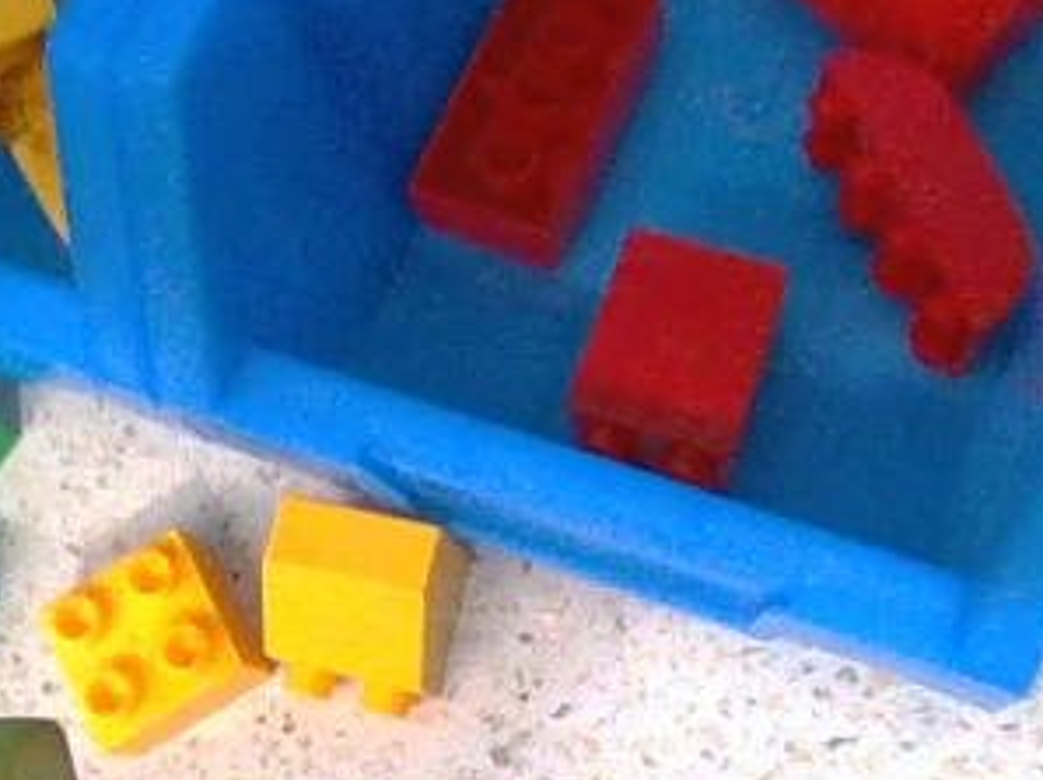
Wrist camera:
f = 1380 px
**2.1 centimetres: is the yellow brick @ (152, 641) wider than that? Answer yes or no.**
Yes.

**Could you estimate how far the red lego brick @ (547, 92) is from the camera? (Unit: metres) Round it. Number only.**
0.29

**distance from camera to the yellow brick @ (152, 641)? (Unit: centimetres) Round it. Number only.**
26

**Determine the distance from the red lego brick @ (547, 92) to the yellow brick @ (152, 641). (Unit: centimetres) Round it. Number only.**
13

